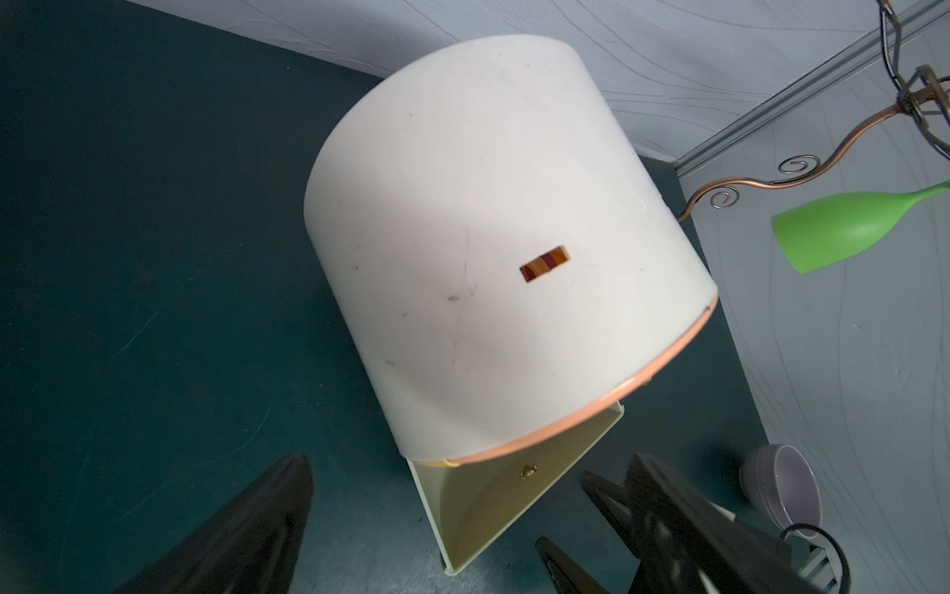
The z-distance from the camera to the lilac bowl is 493 mm.
Edge to edge, the lilac bowl spans 109 mm.
